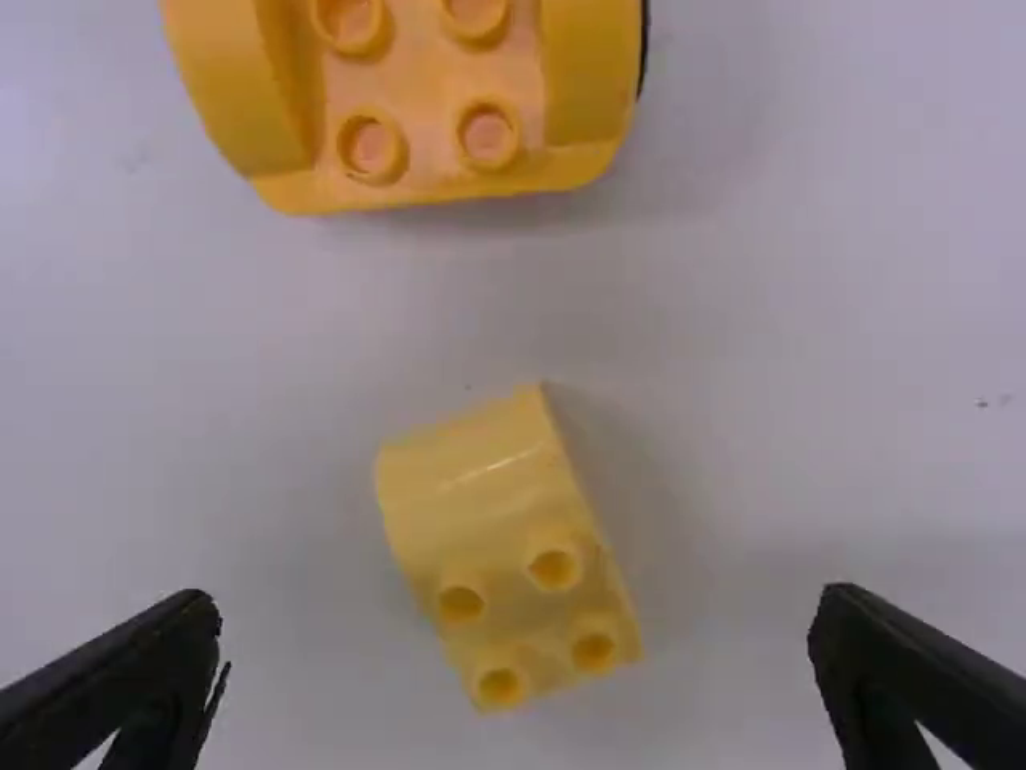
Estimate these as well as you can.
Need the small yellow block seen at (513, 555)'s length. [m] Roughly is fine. About 0.05 m
